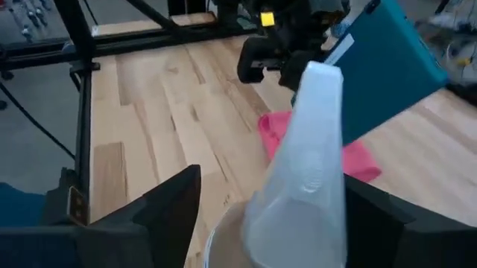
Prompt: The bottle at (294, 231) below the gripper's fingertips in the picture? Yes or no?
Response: Yes

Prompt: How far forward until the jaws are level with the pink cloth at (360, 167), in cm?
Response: ~21.6 cm

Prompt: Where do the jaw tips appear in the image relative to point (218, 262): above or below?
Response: Above

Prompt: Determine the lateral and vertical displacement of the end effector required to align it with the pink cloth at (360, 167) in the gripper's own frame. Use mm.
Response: 167 mm right and 112 mm down

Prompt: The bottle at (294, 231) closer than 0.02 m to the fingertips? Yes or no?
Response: No

